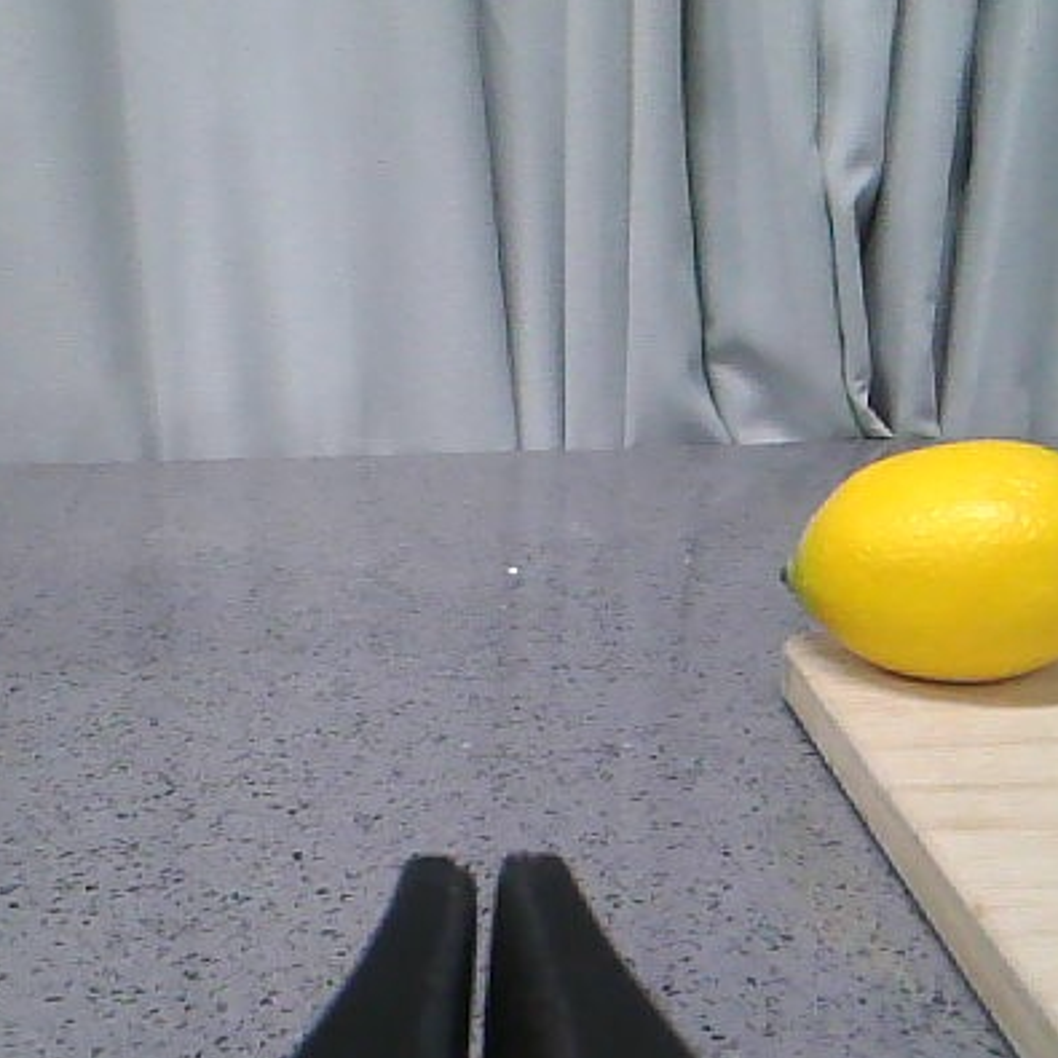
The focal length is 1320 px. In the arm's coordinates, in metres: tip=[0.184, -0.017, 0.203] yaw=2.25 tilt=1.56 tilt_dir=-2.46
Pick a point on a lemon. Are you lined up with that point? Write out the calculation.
Lemon: pixel (968, 558)
Going straight down, the gripper lands: below the image
Error right in the image ≈ 0.128 m
Error up in the image ≈ 0.223 m
Image right, in the arm's axes = (cos(yaw), sin(yaw)) = (cos(2.25), sin(2.25)) = (-0.628, 0.778)
Image up, in the arm's axes = (-sin(yaw), cos(yaw)) = (-0.778, -0.628)
Move = error right * image right + error up * image up = 0.128 * (-0.628, 0.778) + 0.223 * (-0.778, -0.628) = (-0.254, -0.040) m
Goal = tip + move = (0.184, -0.017) + (-0.254, -0.040) = (-0.070, -0.057) m
Distance to move = sqrt((-0.254)^2 + (-0.040)^2) = 0.257 m
Lined up (within 0.02 m)? 0.257 >= 0.02, so no
